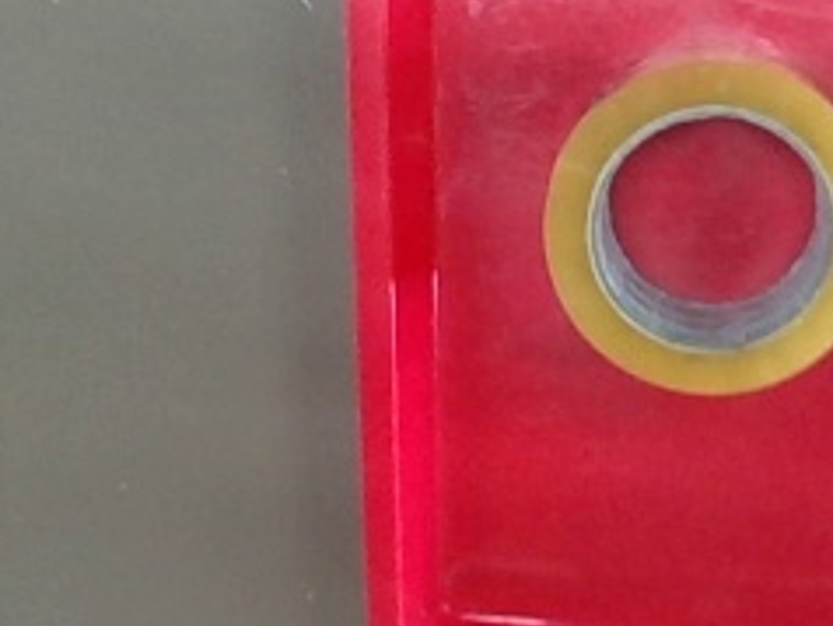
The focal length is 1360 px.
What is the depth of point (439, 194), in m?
0.499
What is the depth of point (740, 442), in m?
0.524
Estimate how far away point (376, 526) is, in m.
0.516
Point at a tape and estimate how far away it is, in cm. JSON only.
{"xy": [750, 340], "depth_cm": 46.6}
